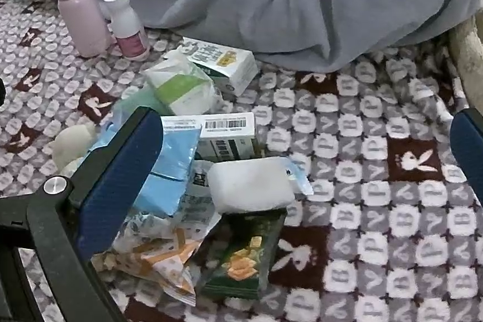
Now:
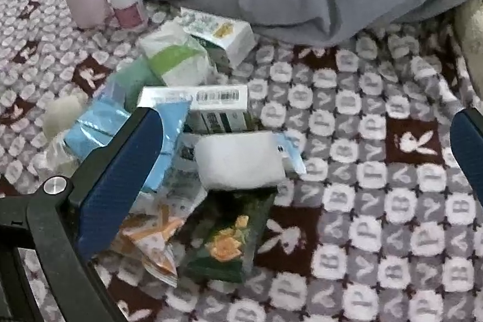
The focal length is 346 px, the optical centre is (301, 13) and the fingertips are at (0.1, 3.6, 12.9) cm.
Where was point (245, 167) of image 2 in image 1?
[255, 190]
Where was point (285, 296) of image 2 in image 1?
[300, 309]
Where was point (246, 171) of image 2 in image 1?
[257, 194]
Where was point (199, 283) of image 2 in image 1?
[216, 301]
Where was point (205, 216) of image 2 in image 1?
[219, 238]
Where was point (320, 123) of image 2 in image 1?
[324, 146]
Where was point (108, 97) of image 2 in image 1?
[116, 126]
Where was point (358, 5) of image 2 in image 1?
[356, 31]
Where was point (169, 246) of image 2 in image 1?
[187, 267]
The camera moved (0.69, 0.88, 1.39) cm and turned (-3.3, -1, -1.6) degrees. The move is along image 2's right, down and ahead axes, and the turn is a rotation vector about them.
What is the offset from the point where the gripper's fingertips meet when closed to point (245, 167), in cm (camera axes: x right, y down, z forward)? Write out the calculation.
Same point in image 1: (255, 190)
Lens distortion: large, but it has little effect on this depth
Corrected for the turn = (255, 190) rotated by (3.3, 1, 1.6) degrees = (258, 164)
Disparity in x = 258 - 245 = 13 px
Pixels from centre = 258 - 301 = -43 px
Depth = (focal length · move right - pixels from centre · move ahead) / disparity = (346 · 0.69 - (-43) · 1.39) / 13 = (238.74 - (-59.77)) / 13 = 298.51 / 13 = 23.0 cm
Right of the camera ≈ -4.0 cm
Down from the camera ≈ 11.2 cm
Offset = (right, down, depth) - fingertips = (-4.0, 11.2, 23.0) - (0.1, 3.6, 12.9) = (-4.1, 7.6, 10.1) cm
Between the fingers? no
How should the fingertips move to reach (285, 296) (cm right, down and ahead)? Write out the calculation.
Same point in image 1: (300, 309)
Lens distortion: too large to triangulate
Depth by eye ≈ 17.1 cm
Right of the camera ≈ -1.0 cm
Down from the camera ≈ 18.6 cm
Offset = (right, down, depth) - fingertips = (-1.0, 18.6, 17.1) - (0.1, 3.6, 12.9) = (-1.1, 15.0, 4.2) cm
Between the fingers? no
